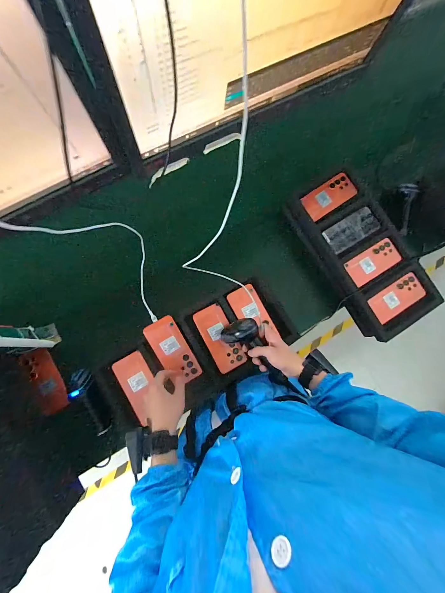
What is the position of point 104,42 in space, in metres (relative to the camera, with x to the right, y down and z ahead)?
(-0.083, -0.180, 0.179)

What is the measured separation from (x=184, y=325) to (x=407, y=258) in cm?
69.1

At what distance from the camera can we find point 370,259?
0.750 m

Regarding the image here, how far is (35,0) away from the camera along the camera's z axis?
0.145 meters

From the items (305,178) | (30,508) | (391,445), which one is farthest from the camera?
(305,178)

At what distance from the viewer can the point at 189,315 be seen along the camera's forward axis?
0.671 metres

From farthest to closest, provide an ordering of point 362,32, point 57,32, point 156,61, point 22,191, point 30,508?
1. point 30,508
2. point 362,32
3. point 22,191
4. point 156,61
5. point 57,32

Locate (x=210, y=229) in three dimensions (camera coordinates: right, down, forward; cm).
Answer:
(-3.2, -17.4, 66.1)

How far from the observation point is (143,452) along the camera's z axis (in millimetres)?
458

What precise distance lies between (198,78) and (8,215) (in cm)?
25.4

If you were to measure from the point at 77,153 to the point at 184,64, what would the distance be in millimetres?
136

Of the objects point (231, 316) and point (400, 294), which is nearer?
point (231, 316)

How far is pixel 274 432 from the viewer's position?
1.167 ft

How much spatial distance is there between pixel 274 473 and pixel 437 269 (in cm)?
225.6

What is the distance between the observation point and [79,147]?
0.259 meters

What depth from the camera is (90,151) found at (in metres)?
0.270

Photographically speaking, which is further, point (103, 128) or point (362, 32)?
point (362, 32)

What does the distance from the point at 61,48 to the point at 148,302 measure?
0.516 metres

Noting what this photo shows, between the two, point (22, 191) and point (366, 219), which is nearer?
point (22, 191)

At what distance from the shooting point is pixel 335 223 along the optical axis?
0.740 metres

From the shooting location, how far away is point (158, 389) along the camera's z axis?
516 millimetres

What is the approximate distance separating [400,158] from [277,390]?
0.803 m

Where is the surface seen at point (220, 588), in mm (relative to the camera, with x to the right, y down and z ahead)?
(-1, 215, 186)
